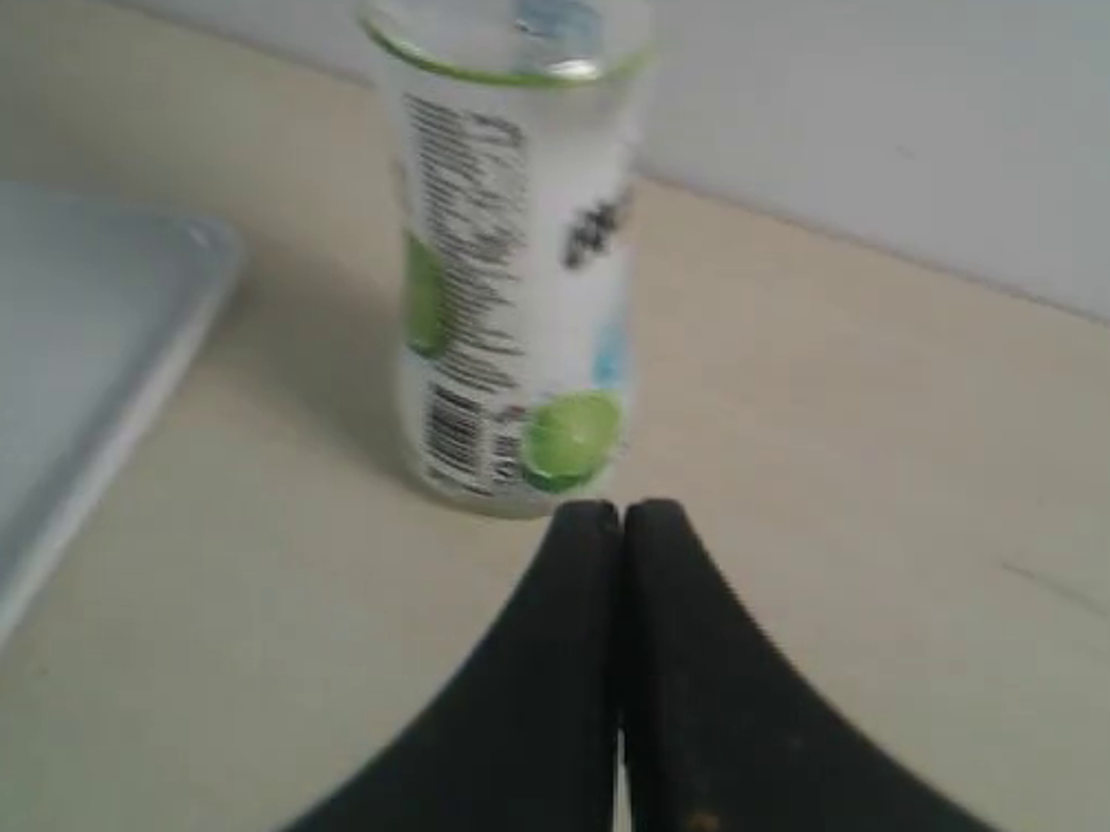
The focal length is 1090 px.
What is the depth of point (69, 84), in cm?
49.3
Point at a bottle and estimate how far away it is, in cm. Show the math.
Position in the image: (508, 237)
Edges: (398, 155), (634, 155)
Apparent size = 634 - 398 = 236 px
Actual size ≈ 5.6 cm
Depth = focal length · actual size / apparent size = 1090 · 5.6 / 236 = 25.9 cm
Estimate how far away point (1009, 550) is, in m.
0.336
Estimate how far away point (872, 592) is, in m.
0.318
